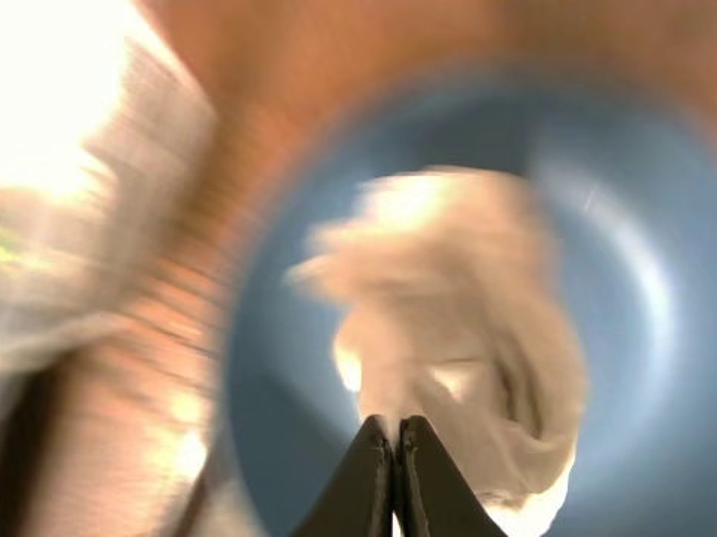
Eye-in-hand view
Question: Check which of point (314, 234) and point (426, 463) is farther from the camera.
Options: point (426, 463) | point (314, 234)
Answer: point (314, 234)

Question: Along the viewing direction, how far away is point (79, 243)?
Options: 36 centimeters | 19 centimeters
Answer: 19 centimeters

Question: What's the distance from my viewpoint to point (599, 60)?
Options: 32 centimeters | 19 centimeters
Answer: 19 centimeters

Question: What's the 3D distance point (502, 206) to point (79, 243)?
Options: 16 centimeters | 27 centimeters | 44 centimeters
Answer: 16 centimeters

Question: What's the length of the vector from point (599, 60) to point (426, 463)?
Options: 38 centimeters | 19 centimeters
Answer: 19 centimeters

